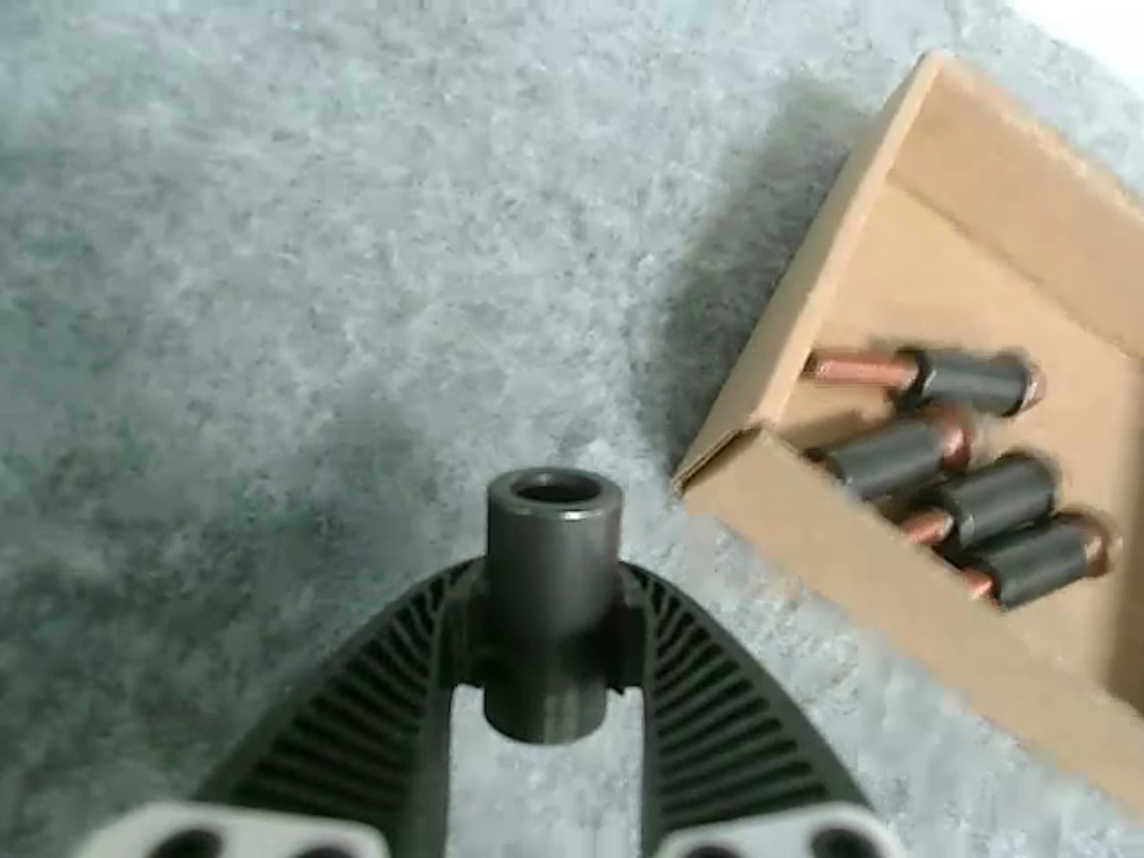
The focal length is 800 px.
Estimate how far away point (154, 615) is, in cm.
14.3
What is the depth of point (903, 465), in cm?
20.1
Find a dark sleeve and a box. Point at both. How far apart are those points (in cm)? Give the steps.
Dark sleeve: pixel (556, 538), depth ≈ 10.7 cm
Box: pixel (841, 538), depth ≈ 17.3 cm
Offset in the image plane ≈ 5.9 cm
Depth offset = 17.3 − 10.7 = 6.6 cm
Straight-line distance = √(offset in the image plane² + depth offset²) = √(5.9² + 6.6²) = 8.9 cm
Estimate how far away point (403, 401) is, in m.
0.176
